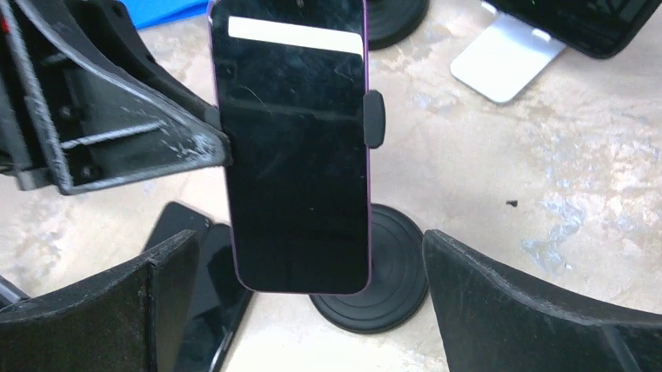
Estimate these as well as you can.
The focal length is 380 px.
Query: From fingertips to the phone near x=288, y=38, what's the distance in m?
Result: 0.087
